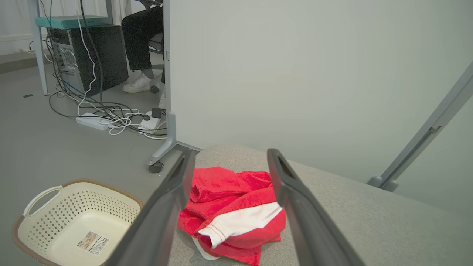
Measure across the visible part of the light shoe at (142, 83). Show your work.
Real size ~ 20.8 cm
Edges: (129, 92), (150, 78)
Size in pixels = sqrt((150 - 129)**2 + (92 - 78)**2) = 25 px
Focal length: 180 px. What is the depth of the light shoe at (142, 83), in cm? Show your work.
Distance = focal length * real size / size in pixels = 180 * 20.8 / 25 = 149.8 cm
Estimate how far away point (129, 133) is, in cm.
109.7
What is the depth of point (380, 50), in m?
0.536
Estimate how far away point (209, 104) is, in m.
0.795
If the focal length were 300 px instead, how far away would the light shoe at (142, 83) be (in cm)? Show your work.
Distance = focal length * real size / size in pixels = 300 * 20.8 / 25 = 249.6 cm
